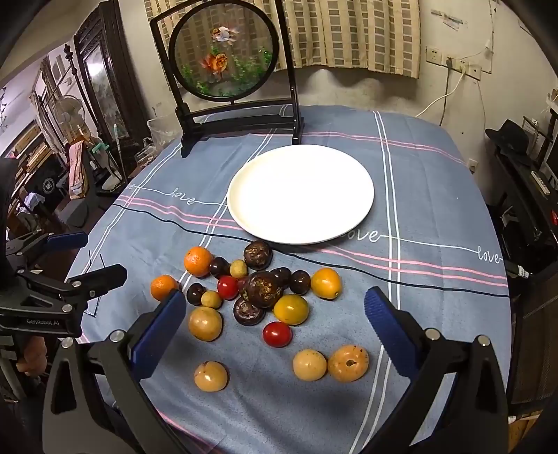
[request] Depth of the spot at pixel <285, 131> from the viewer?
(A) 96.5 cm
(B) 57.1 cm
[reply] (B) 57.1 cm
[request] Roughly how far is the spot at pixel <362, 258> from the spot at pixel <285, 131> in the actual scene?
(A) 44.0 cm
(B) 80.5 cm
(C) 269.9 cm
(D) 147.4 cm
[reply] (A) 44.0 cm
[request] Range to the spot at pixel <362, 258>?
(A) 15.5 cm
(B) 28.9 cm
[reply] (B) 28.9 cm
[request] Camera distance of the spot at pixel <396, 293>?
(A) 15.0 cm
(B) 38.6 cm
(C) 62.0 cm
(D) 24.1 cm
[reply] (D) 24.1 cm
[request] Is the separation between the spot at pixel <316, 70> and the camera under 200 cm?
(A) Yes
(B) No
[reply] (A) Yes
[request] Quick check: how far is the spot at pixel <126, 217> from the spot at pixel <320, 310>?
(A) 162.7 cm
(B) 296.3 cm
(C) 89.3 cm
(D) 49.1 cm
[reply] (D) 49.1 cm
